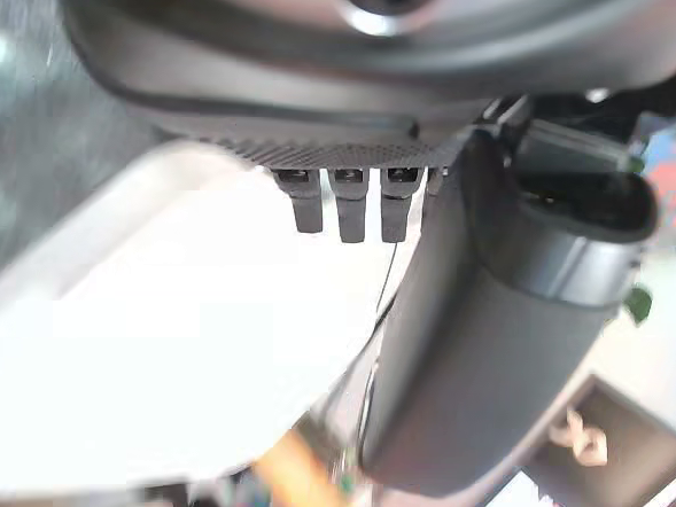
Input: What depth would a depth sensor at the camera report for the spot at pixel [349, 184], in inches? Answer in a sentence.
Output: The camera sees the spot at pixel [349, 184] at a depth of 5.5 inches.
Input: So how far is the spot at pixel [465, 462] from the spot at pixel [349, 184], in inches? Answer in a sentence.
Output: The spot at pixel [465, 462] and the spot at pixel [349, 184] are 4.0 inches apart.
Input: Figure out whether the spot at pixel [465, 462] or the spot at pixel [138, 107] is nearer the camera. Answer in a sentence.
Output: Between the spot at pixel [138, 107] and the spot at pixel [465, 462], the one more in the foreground is the spot at pixel [138, 107].
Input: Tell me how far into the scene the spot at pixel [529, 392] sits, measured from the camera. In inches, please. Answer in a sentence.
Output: The picture puts the spot at pixel [529, 392] at a depth of 2.5 inches.
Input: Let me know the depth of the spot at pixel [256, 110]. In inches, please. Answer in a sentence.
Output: From the lens, the spot at pixel [256, 110] is about 2.4 inches away.
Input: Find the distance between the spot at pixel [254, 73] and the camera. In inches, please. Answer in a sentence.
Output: The picture puts the spot at pixel [254, 73] at a depth of 2.1 inches.
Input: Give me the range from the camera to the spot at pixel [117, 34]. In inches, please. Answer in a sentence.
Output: From the lens, the spot at pixel [117, 34] is about 2.0 inches away.
